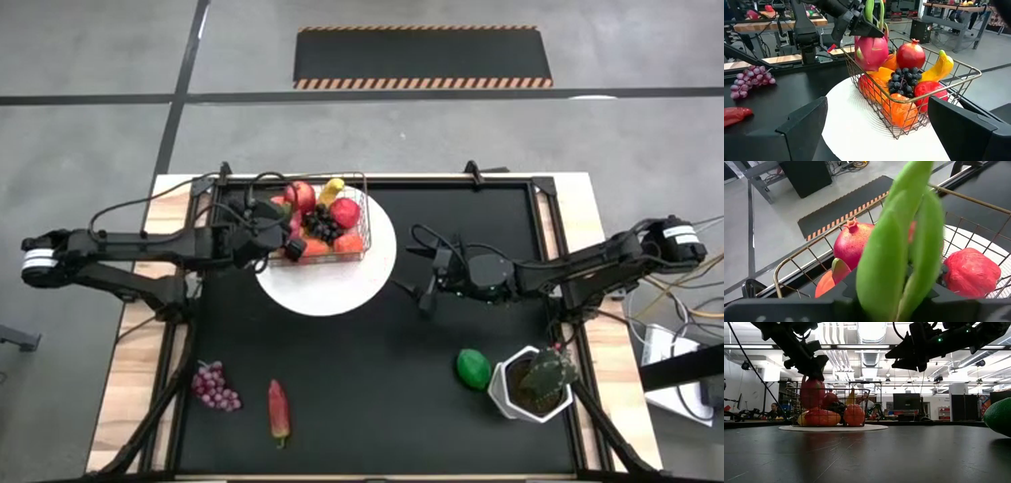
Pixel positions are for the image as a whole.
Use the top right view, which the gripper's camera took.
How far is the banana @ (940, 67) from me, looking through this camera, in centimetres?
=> ~32.6 centimetres
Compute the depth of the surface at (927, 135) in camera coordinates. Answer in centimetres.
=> ~30.6 centimetres
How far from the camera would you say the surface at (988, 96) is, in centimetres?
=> ~171.9 centimetres
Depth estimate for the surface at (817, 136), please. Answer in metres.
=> ~0.090 metres
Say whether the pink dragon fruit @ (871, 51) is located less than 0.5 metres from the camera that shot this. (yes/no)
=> yes
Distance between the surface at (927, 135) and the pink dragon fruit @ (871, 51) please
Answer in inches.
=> ~8.6 inches
